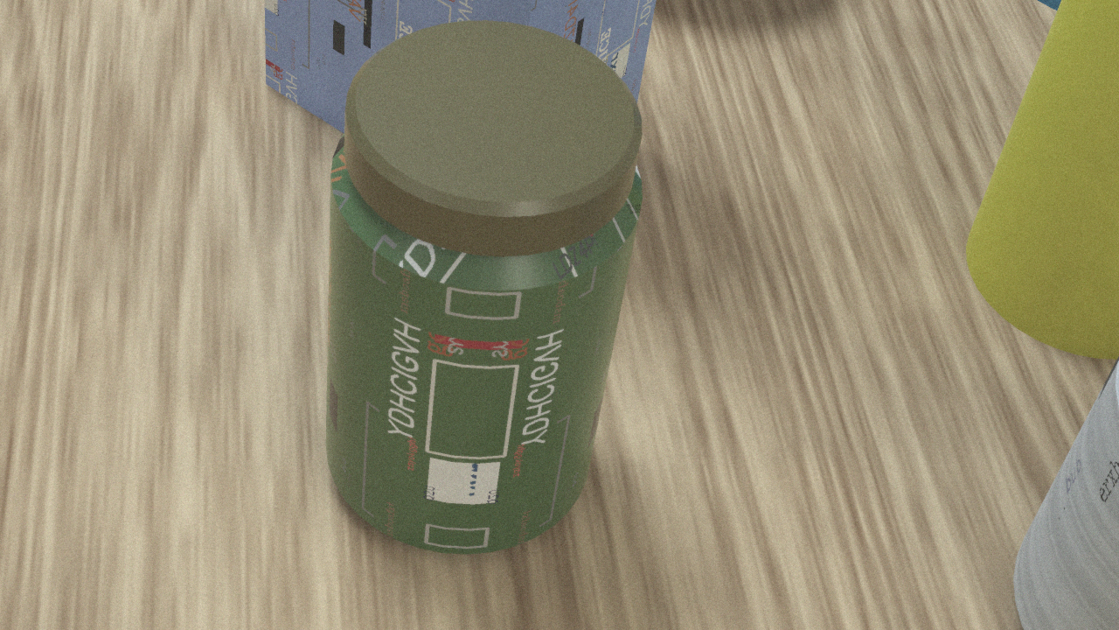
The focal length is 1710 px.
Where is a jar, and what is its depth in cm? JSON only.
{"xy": [476, 280], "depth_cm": 34.6}
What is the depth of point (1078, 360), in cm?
48.9
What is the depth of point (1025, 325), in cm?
49.3
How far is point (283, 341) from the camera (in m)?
0.46
